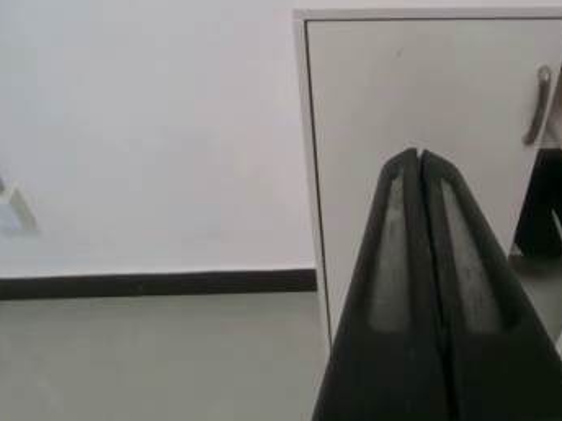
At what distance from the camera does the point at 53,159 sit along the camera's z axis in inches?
43.76

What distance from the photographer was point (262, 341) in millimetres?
1273

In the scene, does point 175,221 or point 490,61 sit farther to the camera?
point 175,221

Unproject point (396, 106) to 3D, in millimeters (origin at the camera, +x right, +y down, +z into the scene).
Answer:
(130, -118, 591)

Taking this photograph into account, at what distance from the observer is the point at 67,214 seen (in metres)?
1.219

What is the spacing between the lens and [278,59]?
3.007ft

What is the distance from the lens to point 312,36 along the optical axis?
1.765ft

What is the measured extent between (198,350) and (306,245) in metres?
0.343

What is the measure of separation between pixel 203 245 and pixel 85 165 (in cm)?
30.0

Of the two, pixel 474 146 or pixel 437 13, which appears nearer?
pixel 437 13

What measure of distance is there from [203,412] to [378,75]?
0.890 m

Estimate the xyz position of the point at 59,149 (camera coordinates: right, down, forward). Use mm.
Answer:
(-412, -118, 1094)

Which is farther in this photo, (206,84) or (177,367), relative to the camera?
(177,367)

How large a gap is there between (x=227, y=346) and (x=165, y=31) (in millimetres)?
714

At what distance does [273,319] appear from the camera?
4.293 feet

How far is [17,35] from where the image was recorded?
0.934 meters

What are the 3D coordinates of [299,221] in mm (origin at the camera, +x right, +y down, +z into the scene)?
(44, 22, 1184)

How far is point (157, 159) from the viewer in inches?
42.97

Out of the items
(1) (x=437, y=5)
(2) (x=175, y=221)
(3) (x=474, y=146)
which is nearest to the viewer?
(1) (x=437, y=5)

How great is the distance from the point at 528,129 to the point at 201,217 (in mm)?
766

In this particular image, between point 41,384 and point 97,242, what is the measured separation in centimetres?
32.8

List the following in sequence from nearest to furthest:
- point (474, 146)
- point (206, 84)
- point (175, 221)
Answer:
point (474, 146) < point (206, 84) < point (175, 221)

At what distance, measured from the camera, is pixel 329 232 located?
2.423 feet
